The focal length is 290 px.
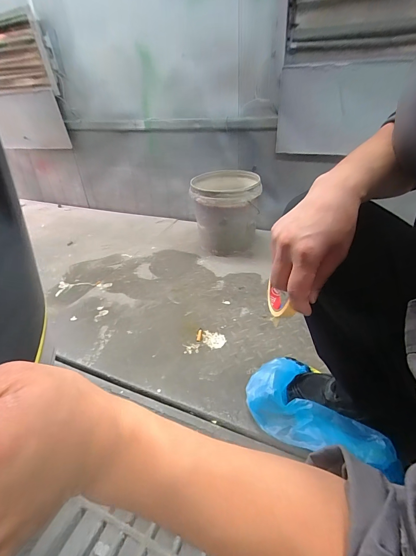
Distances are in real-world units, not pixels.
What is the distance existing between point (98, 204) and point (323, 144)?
1280mm

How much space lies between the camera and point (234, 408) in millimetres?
604

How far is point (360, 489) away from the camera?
20.4cm

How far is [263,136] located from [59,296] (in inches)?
38.87

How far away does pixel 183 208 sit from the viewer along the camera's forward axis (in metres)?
1.458

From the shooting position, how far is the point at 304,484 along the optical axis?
0.205m

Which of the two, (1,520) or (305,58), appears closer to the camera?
(1,520)

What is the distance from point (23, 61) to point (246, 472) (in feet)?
6.359

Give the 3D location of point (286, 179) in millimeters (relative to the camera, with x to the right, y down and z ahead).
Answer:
(323, -406, 1199)

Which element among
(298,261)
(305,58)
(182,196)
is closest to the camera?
(298,261)

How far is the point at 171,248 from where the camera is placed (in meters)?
1.248

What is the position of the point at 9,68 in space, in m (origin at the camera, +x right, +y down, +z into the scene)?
(-1.002, -1.054, 1.461)

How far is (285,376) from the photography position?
0.587 meters

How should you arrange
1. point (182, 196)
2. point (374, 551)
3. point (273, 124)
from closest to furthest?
1. point (374, 551)
2. point (273, 124)
3. point (182, 196)

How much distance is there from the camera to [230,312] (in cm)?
86.8

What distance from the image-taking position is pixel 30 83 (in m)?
1.442

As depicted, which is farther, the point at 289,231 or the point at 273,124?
the point at 273,124

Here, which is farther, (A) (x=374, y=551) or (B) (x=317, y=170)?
(B) (x=317, y=170)

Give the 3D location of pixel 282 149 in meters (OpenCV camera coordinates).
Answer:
(0.268, -0.463, 1.047)

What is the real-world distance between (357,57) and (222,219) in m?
0.644

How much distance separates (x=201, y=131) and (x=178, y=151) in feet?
0.466

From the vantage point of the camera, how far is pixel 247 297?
3.021 feet

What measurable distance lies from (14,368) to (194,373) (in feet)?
1.861
